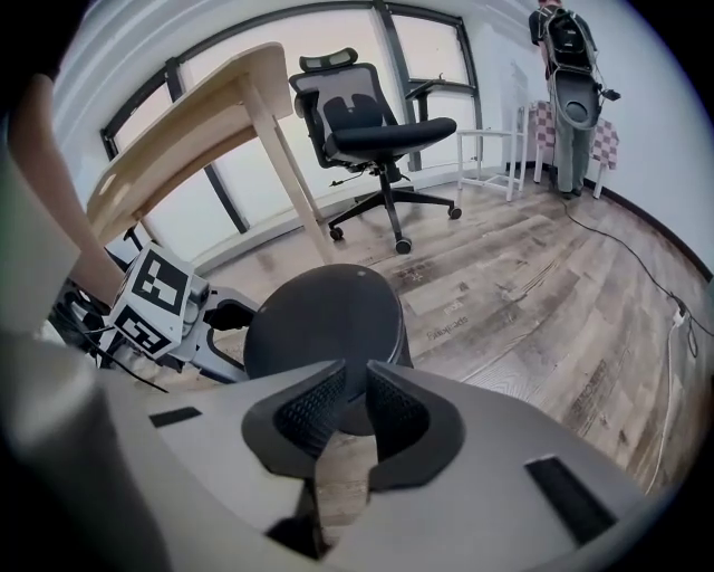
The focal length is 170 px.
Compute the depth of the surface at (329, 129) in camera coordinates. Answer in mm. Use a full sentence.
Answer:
Looking through the camera, the surface at (329, 129) is about 713 millimetres away.
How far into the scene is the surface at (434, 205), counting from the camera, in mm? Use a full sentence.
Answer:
The depth of the surface at (434, 205) is 938 millimetres.
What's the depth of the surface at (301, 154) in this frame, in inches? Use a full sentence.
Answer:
From the lens, the surface at (301, 154) is about 44.3 inches away.
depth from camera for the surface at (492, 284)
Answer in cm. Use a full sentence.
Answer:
Looking through the camera, the surface at (492, 284) is about 45.1 centimetres away.
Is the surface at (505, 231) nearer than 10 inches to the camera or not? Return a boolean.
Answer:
false
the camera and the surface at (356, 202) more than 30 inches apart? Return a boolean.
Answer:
true
